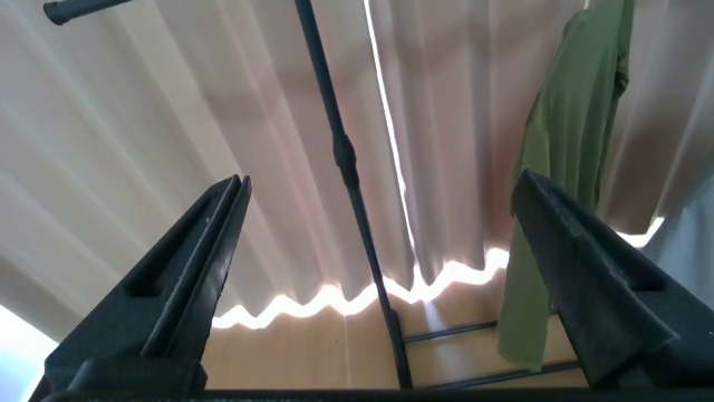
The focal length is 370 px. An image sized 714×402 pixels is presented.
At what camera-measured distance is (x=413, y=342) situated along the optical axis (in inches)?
46.14

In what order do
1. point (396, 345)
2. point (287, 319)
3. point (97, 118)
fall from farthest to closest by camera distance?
point (287, 319), point (396, 345), point (97, 118)

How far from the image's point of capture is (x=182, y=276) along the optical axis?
11.3cm

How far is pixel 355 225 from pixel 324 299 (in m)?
0.401

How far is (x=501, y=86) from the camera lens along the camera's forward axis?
87.0 centimetres

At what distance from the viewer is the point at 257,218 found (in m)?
1.070

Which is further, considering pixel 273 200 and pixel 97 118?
pixel 273 200

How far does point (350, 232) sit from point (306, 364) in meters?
0.478

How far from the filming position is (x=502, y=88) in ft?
2.869

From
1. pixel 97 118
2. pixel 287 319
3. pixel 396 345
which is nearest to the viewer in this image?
pixel 97 118

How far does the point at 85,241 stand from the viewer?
1.098 metres

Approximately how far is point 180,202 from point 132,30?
1.440 ft

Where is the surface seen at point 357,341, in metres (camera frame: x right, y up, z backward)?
(0.024, -0.476, -1.229)

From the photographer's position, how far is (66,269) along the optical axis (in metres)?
1.184

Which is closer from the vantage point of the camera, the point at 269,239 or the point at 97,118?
the point at 97,118

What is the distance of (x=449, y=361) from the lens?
43.71 inches

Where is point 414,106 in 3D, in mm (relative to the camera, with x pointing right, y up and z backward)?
(149, 217, -860)

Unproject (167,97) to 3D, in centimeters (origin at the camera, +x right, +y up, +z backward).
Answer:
(-41.6, 23.1, -83.8)

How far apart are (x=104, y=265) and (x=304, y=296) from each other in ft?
2.145

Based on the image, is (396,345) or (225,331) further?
(225,331)

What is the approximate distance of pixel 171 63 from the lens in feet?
2.533

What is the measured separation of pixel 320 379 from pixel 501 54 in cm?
105.8

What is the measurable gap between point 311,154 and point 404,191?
27.7cm
